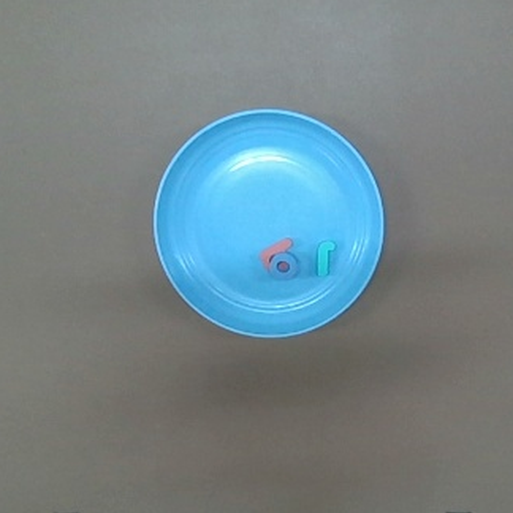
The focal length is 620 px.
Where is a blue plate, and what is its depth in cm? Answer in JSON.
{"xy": [269, 209], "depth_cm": 54.0}
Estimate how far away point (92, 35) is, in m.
0.509
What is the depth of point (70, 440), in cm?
59.6
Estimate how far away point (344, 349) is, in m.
0.578
